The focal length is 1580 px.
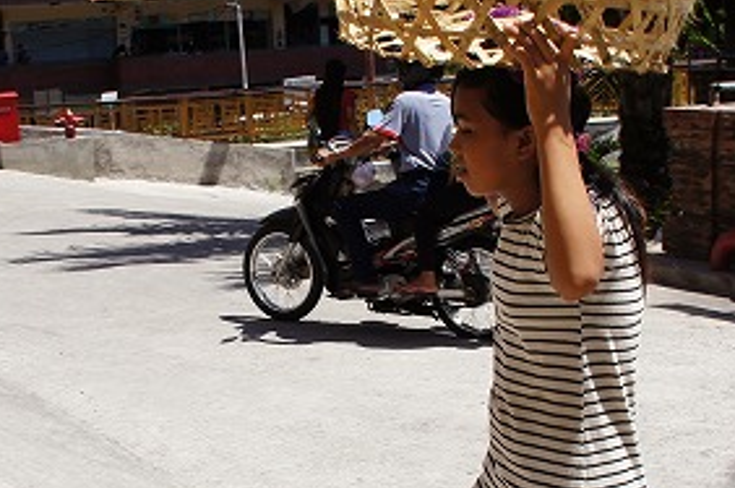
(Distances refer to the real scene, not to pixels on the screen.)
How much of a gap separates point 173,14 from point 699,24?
127 ft

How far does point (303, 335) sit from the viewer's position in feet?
31.0

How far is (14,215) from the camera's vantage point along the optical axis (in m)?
16.8

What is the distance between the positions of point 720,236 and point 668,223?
1.93ft

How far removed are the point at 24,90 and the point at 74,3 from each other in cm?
319

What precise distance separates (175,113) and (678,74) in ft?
40.6

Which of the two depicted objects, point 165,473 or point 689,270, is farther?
point 689,270

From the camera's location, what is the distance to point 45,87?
50669 mm

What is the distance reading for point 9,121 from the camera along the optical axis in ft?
89.8

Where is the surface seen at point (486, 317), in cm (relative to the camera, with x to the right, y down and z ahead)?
(68, 42, 917)

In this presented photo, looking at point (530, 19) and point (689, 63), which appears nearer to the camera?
point (530, 19)

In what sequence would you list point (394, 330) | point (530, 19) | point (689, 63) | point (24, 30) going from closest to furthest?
point (530, 19) < point (394, 330) < point (689, 63) < point (24, 30)

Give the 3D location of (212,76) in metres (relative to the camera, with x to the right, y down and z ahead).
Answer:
(-5.21, -5.56, 53.50)

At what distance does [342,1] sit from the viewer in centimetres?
329

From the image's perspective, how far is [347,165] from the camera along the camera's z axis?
31.4 ft

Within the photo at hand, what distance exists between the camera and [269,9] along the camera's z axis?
180 ft

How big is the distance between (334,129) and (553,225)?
9.55m

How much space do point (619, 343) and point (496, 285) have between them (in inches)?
11.1

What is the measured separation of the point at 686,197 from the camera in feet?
36.6

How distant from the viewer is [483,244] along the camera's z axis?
29.9 feet

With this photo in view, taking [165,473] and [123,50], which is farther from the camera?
[123,50]

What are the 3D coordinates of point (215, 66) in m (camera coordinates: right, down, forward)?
(-5.13, -5.92, 53.60)

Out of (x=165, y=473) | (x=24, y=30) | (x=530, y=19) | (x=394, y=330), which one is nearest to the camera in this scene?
(x=530, y=19)
